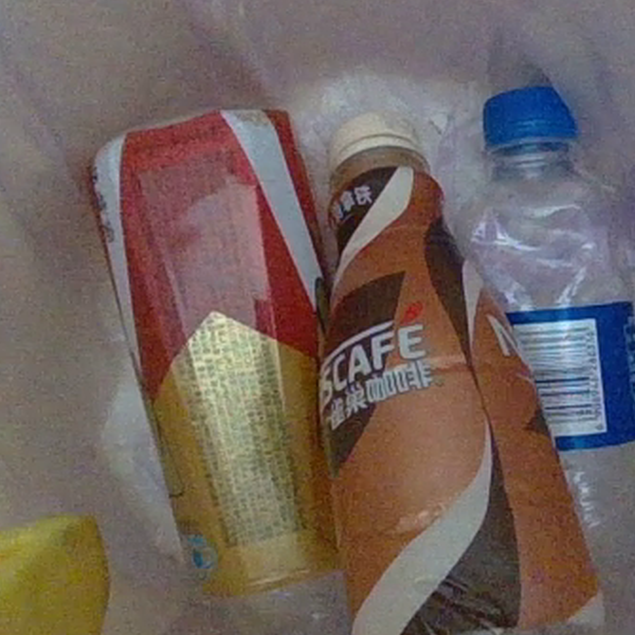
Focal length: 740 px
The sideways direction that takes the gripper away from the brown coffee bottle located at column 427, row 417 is left.
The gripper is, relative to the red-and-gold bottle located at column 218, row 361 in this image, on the right.
